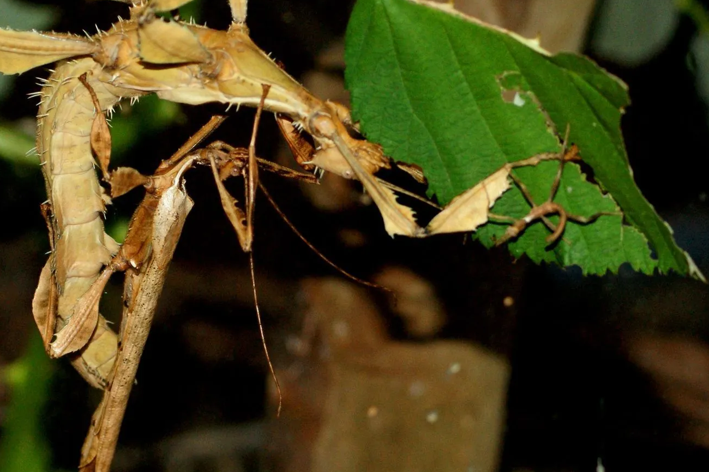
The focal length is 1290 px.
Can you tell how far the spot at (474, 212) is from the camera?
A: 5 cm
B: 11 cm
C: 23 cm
C

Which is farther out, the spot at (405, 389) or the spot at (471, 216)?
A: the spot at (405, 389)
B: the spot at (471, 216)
A

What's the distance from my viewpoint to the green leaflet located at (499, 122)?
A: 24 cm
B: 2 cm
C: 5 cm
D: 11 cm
A

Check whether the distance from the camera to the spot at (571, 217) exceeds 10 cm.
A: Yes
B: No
A

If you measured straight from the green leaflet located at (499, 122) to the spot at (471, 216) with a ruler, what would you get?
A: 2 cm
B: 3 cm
A

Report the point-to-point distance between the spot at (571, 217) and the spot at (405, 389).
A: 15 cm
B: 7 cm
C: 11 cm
B

